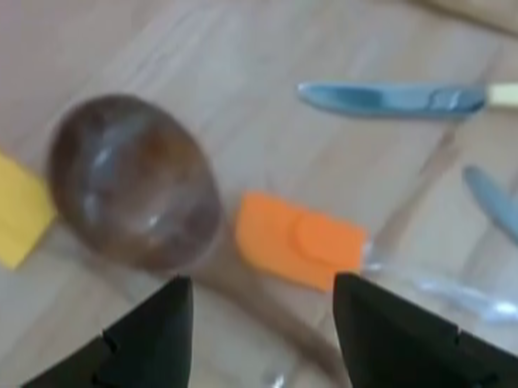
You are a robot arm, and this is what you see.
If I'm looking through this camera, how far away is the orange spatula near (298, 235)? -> around 20.0 centimeters
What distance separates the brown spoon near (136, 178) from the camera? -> around 16.0 centimeters
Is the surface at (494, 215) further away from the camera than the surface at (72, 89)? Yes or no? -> yes
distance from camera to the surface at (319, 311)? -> around 20.8 centimeters
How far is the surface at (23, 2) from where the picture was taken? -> around 17.7 centimeters
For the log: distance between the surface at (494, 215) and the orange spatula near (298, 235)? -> around 12.0 centimeters
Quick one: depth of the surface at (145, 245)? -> around 16.3 centimeters
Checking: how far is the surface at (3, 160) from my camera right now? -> around 16.3 centimeters
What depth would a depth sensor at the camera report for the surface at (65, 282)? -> around 16.8 centimeters
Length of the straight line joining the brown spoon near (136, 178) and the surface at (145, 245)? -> around 2.4 centimeters
